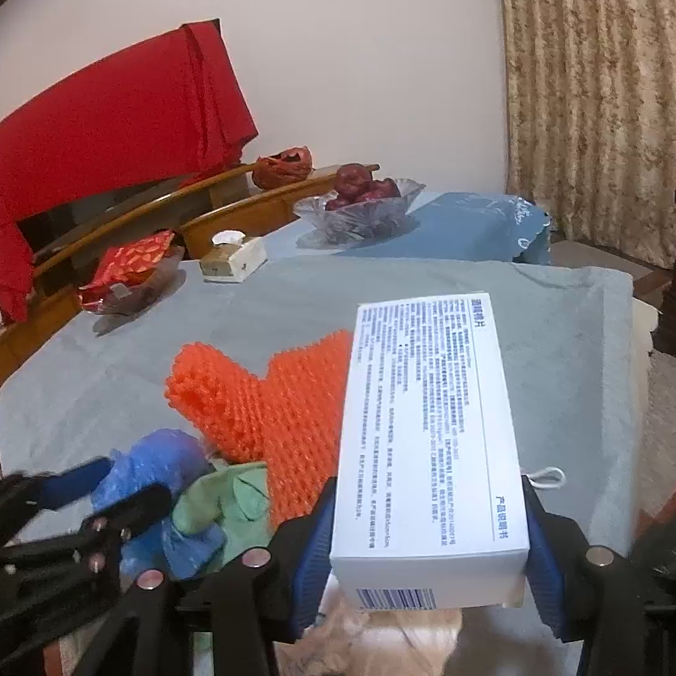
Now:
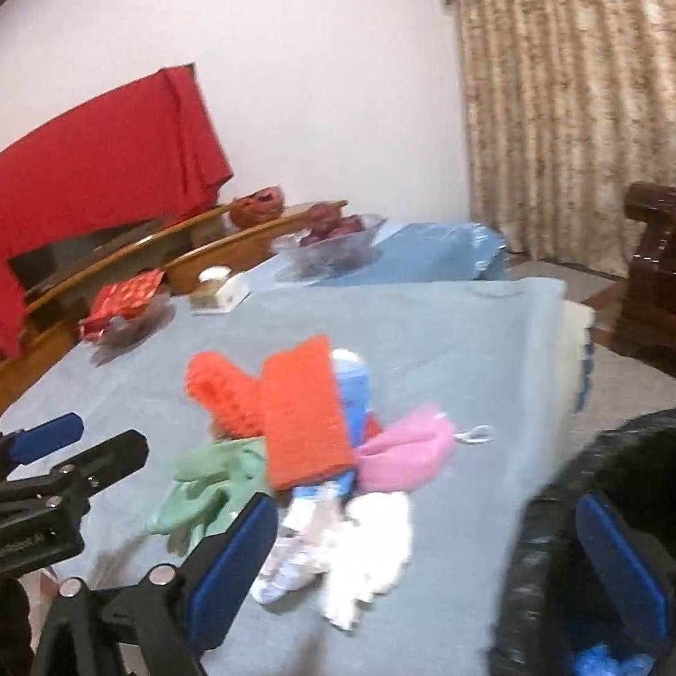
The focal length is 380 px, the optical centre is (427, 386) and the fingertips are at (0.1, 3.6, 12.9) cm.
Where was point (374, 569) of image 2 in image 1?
out of view
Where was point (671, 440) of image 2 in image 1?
out of view
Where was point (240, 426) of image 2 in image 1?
[236, 446]
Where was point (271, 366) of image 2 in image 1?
[279, 367]
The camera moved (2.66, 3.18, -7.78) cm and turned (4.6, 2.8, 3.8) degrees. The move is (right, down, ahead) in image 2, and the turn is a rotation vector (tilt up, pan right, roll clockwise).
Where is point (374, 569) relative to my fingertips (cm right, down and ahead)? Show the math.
Same point in image 1: out of view, so can't triangulate
Estimated depth: about 19.6 cm
Right of the camera: about -3.0 cm
Down from the camera: about 10.4 cm
From the fingertips = (right, down, depth) - fingertips = (-3.0, 10.4, 19.6) - (0.1, 3.6, 12.9) = (-3.1, 6.8, 6.7) cm
Would the fingertips close on that exact spot? no
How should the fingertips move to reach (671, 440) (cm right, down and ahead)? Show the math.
Same point in image 1: out of view, so can't triangulate
Estimated depth: about 24.8 cm
Right of the camera: about 18.9 cm
Down from the camera: about 4.2 cm
From the fingertips = (right, down, depth) - fingertips = (18.9, 4.2, 24.8) - (0.1, 3.6, 12.9) = (18.8, 0.6, 11.9) cm
Would the fingertips close on that exact spot? no
